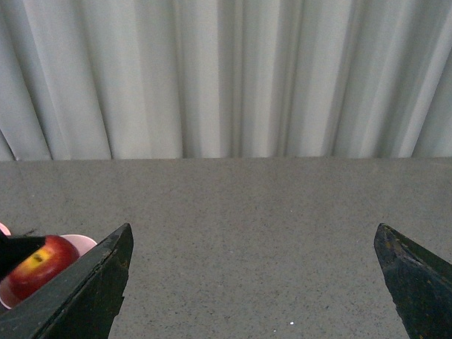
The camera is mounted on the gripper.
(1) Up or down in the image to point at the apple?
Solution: down
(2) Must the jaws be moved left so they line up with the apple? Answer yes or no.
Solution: yes
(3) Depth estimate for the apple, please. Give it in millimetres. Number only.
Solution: 364
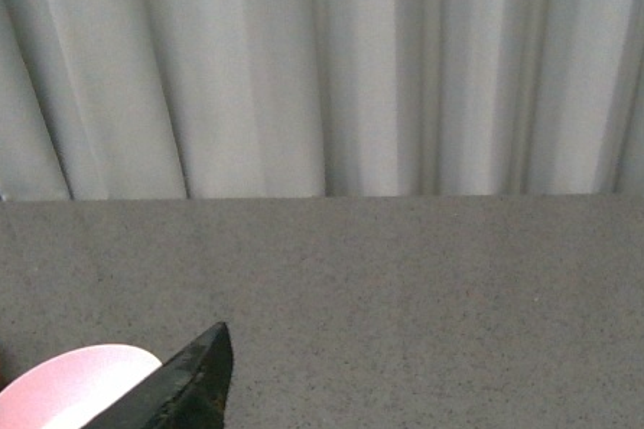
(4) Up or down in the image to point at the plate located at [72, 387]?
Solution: down
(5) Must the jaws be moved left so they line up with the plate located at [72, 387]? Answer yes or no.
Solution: yes
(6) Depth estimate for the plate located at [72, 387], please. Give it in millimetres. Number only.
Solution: 427
